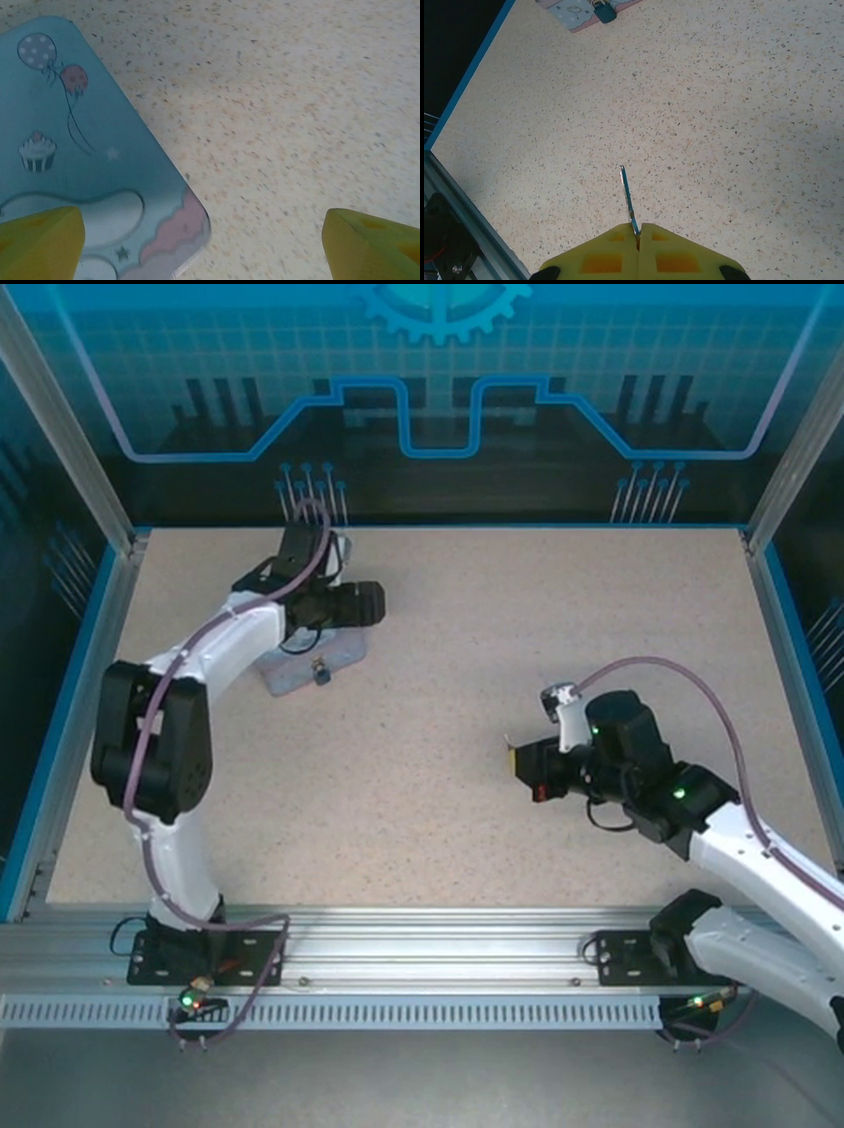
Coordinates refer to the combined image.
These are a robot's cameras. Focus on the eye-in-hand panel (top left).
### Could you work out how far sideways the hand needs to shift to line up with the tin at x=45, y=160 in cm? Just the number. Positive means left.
6.5

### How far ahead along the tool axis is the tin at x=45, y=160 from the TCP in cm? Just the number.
3.2

